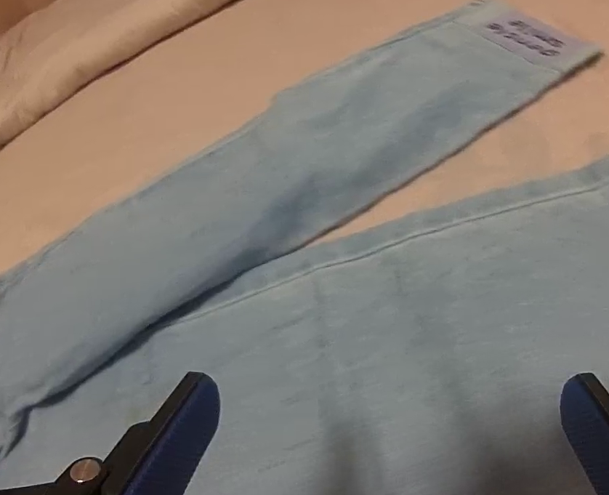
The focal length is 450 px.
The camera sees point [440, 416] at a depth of 16 centimeters.
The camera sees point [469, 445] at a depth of 15 centimeters.
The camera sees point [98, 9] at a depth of 67 centimeters.
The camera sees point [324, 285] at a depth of 22 centimeters.
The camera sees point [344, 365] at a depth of 19 centimeters.
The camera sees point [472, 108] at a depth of 24 centimeters.
